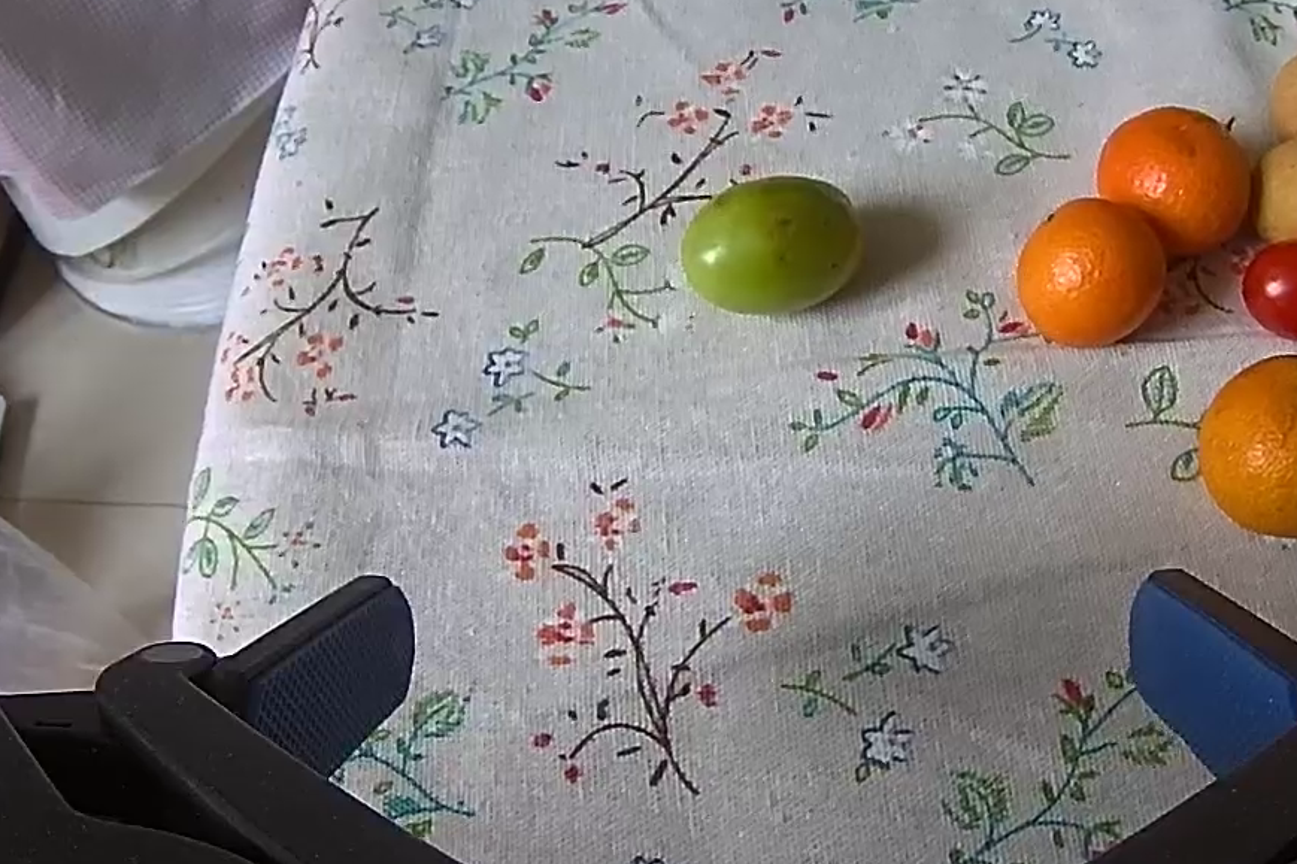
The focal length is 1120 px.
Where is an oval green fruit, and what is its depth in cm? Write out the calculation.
Location: (776, 245)
Endpoints: (682, 245), (861, 245)
Apparent span = 861 - 682 = 179 px
Physical span ≈ 3.5 cm
Distance from the camera = focal length · physical span / apparent span = 1120 · 3.5 / 179 = 21.9 cm
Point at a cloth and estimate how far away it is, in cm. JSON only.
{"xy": [760, 602], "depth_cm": 19.2}
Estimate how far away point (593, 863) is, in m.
0.17
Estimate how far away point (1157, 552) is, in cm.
19.0
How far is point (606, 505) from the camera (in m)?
0.20
